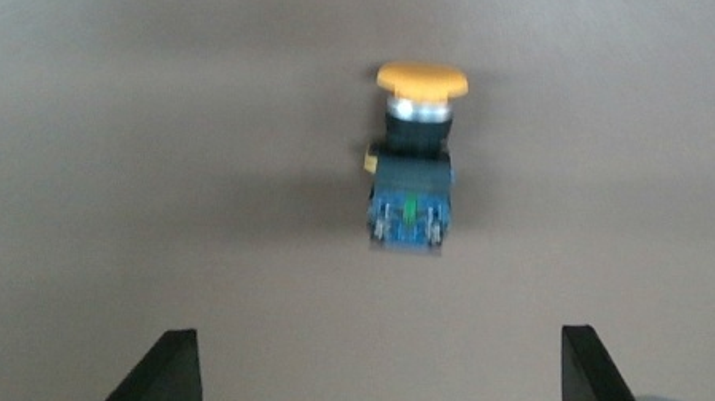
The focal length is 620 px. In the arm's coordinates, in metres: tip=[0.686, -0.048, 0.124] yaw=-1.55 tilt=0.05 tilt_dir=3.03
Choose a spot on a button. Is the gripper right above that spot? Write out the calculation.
Button: pixel (413, 155)
Spot straight below the gripper: (395, 208)
Offset right in the image ≈ 0.007 m
Offset up in the image ≈ 0.023 m
Image right, in the arm's axes = (cos(yaw), sin(yaw)) = (cos(-1.55), sin(-1.55)) = (0.021, -1.000)
Image up, in the arm's axes = (-sin(yaw), cos(yaw)) = (1.000, 0.021)
Move = offset right * image right + offset up * image up = 0.007 * (0.021, -1.000) + 0.023 * (1.000, 0.021) = (0.023, -0.007) m
New position = tip + move = (0.686, -0.048) + (0.023, -0.007) = (0.709, -0.055) m
Length of the move = sqrt(0.023^2 + (-0.007)^2) = 0.024 m
Lined up (within 0.02 m)? 0.024 >= 0.02, so no
